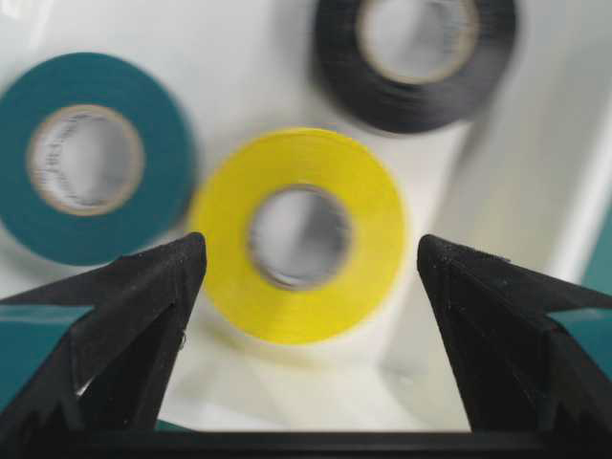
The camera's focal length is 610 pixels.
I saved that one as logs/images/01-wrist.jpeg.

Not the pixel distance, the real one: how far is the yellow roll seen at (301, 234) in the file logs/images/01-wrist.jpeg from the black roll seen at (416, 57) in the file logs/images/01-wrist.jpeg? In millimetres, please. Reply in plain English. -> Best guess: 75 millimetres.
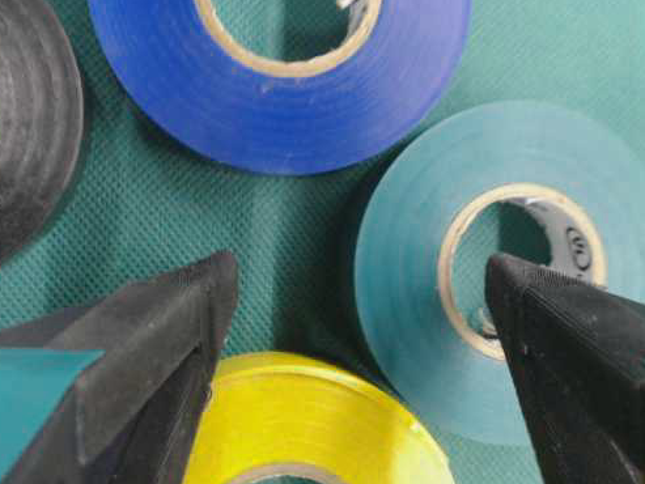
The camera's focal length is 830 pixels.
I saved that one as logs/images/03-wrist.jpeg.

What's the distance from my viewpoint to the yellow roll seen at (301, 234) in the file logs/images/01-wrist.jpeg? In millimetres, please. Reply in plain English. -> The camera is 220 millimetres from the yellow roll seen at (301, 234) in the file logs/images/01-wrist.jpeg.
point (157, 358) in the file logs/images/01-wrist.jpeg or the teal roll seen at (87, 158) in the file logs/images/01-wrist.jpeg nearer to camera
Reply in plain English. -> That's point (157, 358) in the file logs/images/01-wrist.jpeg.
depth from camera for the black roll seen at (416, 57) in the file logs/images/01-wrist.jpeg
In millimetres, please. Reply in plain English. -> 216 millimetres.
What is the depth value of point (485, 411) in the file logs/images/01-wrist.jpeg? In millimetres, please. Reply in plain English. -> Around 123 millimetres.
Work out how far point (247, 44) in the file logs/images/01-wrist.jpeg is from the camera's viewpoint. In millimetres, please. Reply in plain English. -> The camera is 217 millimetres from point (247, 44) in the file logs/images/01-wrist.jpeg.
